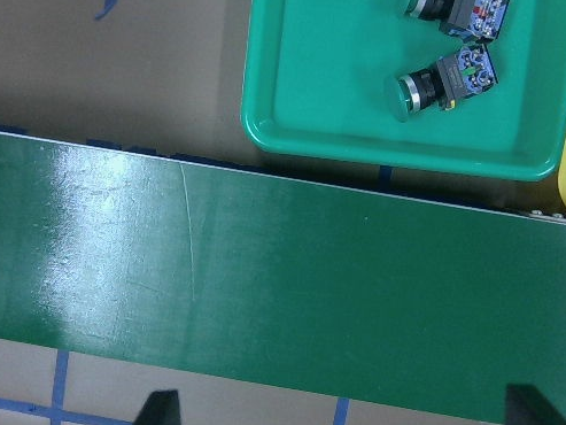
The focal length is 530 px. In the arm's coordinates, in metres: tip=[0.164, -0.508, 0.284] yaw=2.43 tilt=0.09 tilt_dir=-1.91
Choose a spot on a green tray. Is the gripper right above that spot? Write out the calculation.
Green tray: at (320, 47)
Where the gripper would land: (328, 279)
Error right in the picture ≈ 0.000 m
Error up in the picture ≈ 0.179 m
Picture right, in the arm's axes = (cos(yaw), sin(yaw)) = (cos(2.43), sin(2.43)) = (-0.757, 0.653)
Picture up, in the arm's axes = (-sin(yaw), cos(yaw)) = (-0.653, -0.757)
Move = error right * picture right + error up * picture up = 0.000 * (-0.757, 0.653) + 0.179 * (-0.653, -0.757) = (-0.117, -0.136) m
Target = tip + move = (0.164, -0.508) + (-0.117, -0.136) = (0.047, -0.644) m
Length of the move = sqrt((-0.117)^2 + (-0.136)^2) = 0.179 m
Lined up (within 0.02 m)? 0.179 >= 0.02, so no
